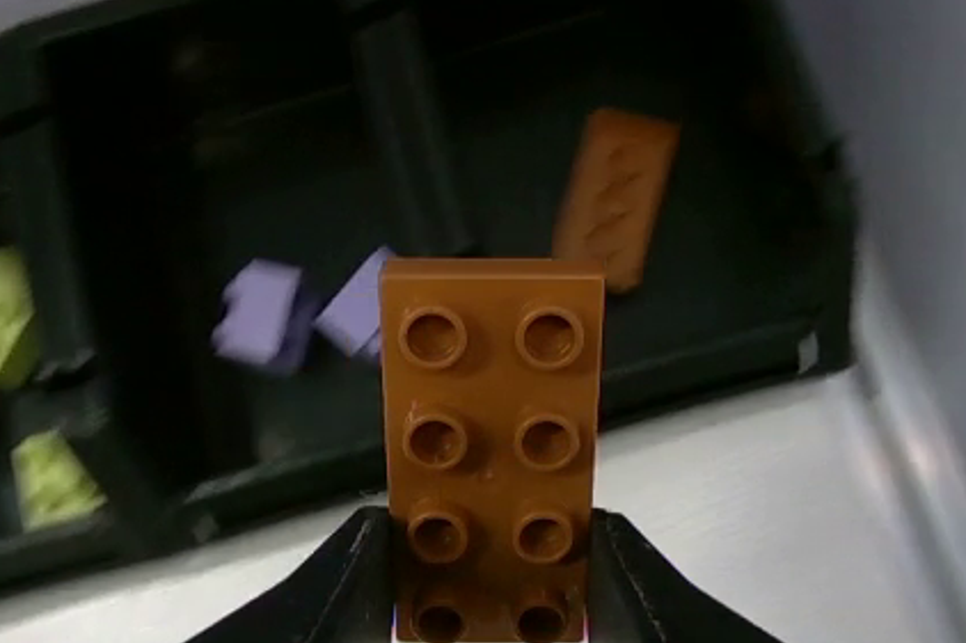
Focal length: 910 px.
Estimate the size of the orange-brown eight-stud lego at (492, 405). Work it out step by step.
Real size ≈ 6.1 cm
Opposite edges: (492, 259), (492, 641)
Apparent size = 641 − 259 = 382 px
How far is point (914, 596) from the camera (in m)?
0.318
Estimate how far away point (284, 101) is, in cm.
35.9
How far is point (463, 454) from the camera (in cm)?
13.1
